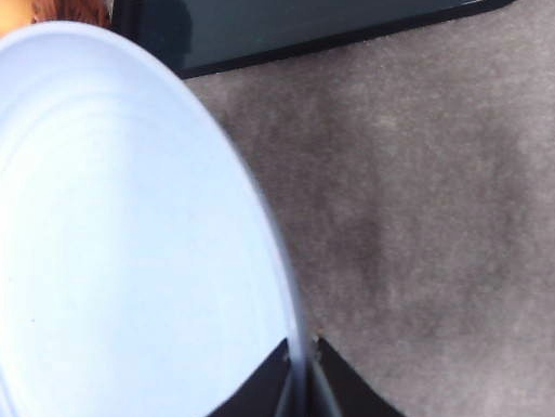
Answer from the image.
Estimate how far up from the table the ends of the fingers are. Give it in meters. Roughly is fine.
The drop is 0.10 meters.

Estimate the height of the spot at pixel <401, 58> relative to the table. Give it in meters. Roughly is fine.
Its height is 0.00 meters.

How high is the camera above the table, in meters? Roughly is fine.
It's 0.21 meters up.

